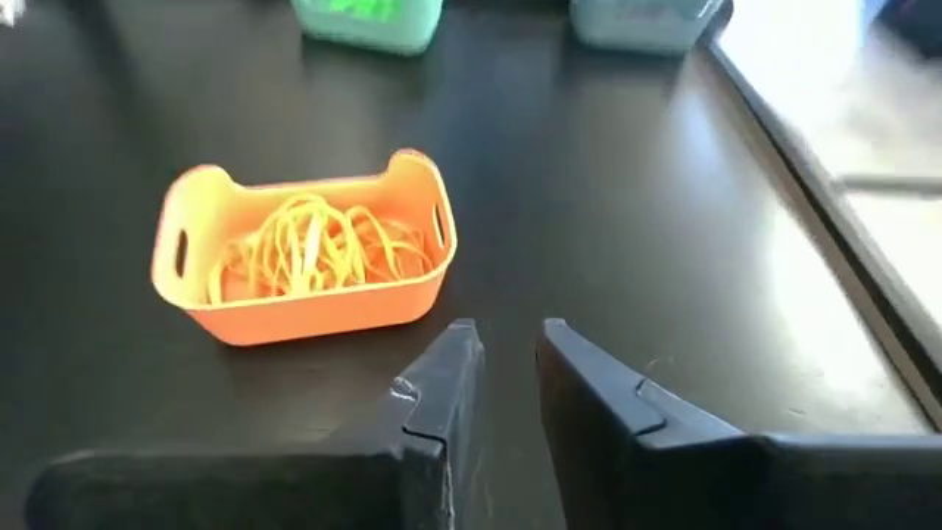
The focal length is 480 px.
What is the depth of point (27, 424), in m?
0.25
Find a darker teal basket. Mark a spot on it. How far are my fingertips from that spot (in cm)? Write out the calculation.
Where the fingertips would meet: pixel (516, 346), depth ~ 10.9 cm
Darker teal basket: pixel (641, 22), depth ~ 52.8 cm
Forward = object depth - fingertip depth = 52.8 - 10.9 = 41.9 cm
Right of the fingertips ~ 18.0 cm
Down from the fingertips ~ -28.8 cm
Straight-line distance = sqrt(forward**2 + right**2 + down**2) = sqrt(41.9**2 + 18.0**2 + (-28.8)**2) = 53.9 cm
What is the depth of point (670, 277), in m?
0.35
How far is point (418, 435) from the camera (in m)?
0.06
